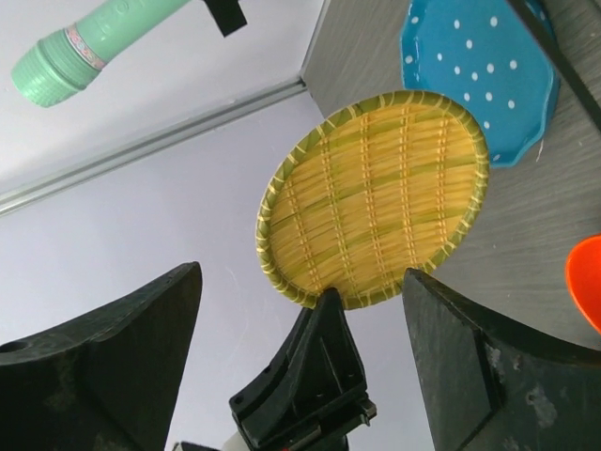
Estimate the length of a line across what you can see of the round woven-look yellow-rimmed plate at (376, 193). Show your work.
Physical span ≈ 16.9 cm
Opposite edges: (270, 278), (475, 121)
Apparent span = √((475 - 270)² + (278 - 121)²) = 258 px
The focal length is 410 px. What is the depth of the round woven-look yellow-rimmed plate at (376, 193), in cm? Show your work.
Depth = focal length · physical span / apparent span = 410 · 16.9 / 258 = 26.9 cm
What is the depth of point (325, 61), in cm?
69.8
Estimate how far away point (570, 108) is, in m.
0.34
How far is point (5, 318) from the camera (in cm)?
72.6
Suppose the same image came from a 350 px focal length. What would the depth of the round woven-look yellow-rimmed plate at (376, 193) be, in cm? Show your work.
Depth = focal length · physical span / apparent span = 350 · 16.9 / 258 = 22.9 cm
